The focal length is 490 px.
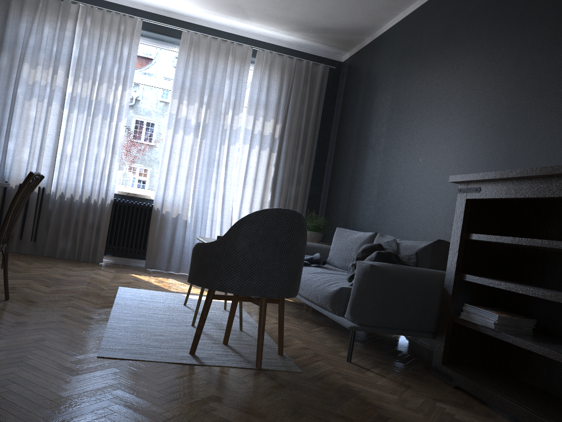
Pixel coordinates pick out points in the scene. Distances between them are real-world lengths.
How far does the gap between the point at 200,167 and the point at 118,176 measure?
0.95 m

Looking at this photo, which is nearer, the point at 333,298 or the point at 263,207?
the point at 333,298

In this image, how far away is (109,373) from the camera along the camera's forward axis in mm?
2062

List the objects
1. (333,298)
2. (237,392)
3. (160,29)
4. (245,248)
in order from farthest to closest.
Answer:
1. (160,29)
2. (333,298)
3. (245,248)
4. (237,392)

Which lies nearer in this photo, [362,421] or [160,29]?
[362,421]

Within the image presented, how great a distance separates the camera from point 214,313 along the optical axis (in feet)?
12.1

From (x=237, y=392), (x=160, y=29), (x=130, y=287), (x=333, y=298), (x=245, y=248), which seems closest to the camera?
(x=237, y=392)

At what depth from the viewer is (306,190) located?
6.12 metres

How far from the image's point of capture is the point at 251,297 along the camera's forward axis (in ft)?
8.63

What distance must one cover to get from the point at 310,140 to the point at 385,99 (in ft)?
4.27

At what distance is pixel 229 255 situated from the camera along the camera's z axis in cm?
243

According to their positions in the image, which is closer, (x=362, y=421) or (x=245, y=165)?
(x=362, y=421)

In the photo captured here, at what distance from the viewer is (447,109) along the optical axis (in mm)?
3902

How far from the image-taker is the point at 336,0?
4883mm

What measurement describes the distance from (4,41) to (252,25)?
2.69 meters

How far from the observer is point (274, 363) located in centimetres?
257

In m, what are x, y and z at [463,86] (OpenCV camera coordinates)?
(1.38, -0.94, 3.74)

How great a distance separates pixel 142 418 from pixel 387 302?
160cm

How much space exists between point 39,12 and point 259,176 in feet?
9.69

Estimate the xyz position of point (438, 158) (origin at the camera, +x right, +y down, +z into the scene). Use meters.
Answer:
(1.25, -0.42, 3.92)

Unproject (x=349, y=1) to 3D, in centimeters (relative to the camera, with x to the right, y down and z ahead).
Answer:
(67, -205, 488)

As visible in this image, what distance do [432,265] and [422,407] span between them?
1198 millimetres

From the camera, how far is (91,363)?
7.03ft
